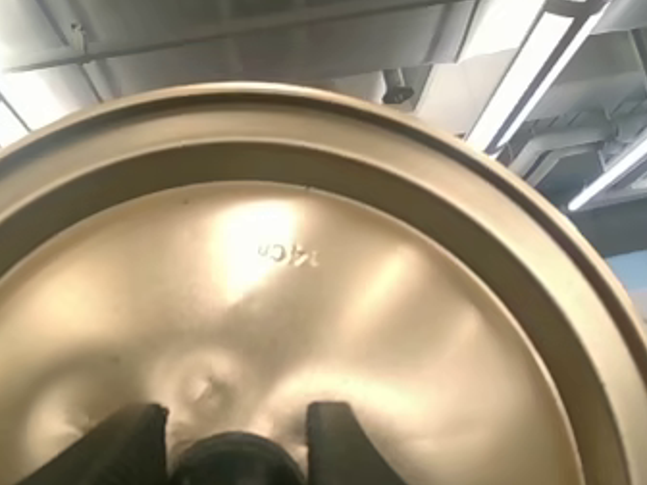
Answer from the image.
[request] Which is nearer to the camera, would you say: the spot at <282, 33> or the spot at <609, 204>?
[1] the spot at <609, 204>
[2] the spot at <282, 33>
[reply] 2
